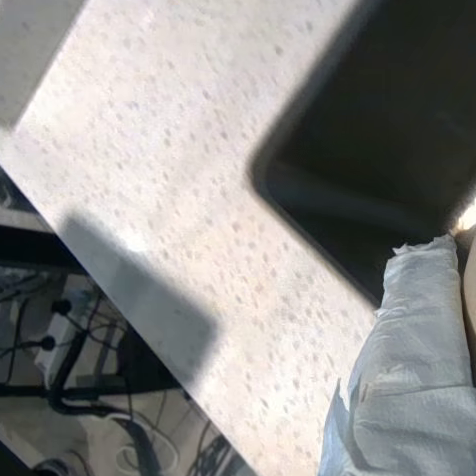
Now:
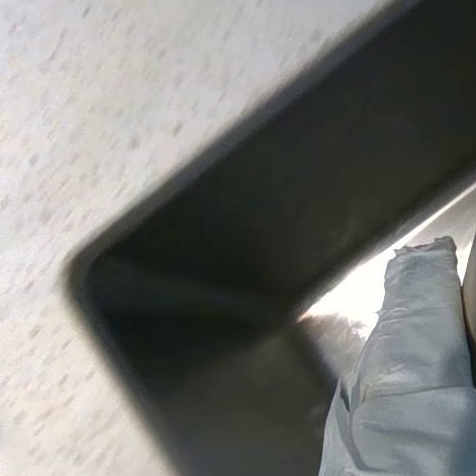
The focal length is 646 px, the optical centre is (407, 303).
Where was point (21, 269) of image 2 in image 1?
[215, 182]
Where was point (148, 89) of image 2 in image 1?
[279, 5]
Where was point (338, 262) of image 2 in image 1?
[472, 171]
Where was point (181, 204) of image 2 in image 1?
[325, 98]
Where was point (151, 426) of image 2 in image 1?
[343, 274]
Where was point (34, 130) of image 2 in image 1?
[202, 72]
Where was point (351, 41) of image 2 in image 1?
out of view
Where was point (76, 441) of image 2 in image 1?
[287, 303]
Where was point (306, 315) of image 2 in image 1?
[455, 229]
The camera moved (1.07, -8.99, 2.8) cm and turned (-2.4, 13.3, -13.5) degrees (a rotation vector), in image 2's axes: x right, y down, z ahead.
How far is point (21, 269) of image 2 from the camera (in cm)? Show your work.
Match in image 1: (215, 182)
Lens distortion: small
Corrected for the turn = (215, 182) rotated by (2.4, -13.3, 13.5) degrees = (77, 75)
Disparity in y = 75 - 269 = -194 px
Pixels from centre = 75 - 303 = -228 px
Depth = (focal length * move down - pixels from centre * move ahead) / disparity = (646 * (-8.99) - (-228) * 2.8) / (-194) = (-5807.54 - (-638.4)) / (-194) = -5169.14 / (-194) = 26.6 cm
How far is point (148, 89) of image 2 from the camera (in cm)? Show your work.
Match in image 1: (279, 5)
Lens distortion: small
Corrected for the turn = (279, 5) rotated by (2.4, -13.3, 13.5) degrees = (195, -91)
Disparity in y = -91 - 89 = -180 px
Pixels from centre = -91 - 303 = -394 px
Depth = (focal length * move down - pixels from centre * move ahead) / disparity = (646 * (-8.99) - (-394) * 2.8) / (-180) = (-5807.54 - (-1103.2)) / (-180) = -4704.34 / (-180) = 26.1 cm
